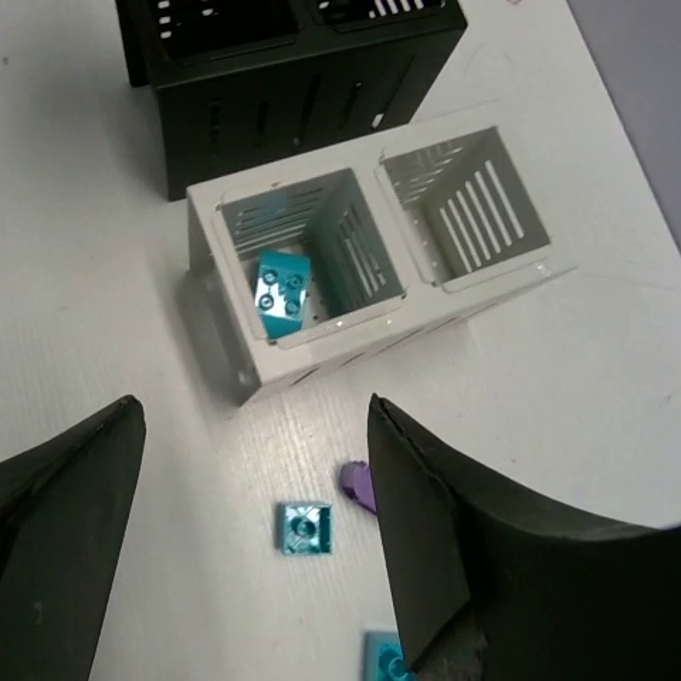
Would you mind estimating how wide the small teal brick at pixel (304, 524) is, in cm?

3.4 cm.

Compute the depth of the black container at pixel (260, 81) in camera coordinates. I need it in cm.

31.0 cm.

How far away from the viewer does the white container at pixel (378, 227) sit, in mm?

287 mm.

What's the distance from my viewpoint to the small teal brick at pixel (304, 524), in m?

0.369 m.

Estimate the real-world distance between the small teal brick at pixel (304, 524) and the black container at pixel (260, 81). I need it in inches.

10.8 in.

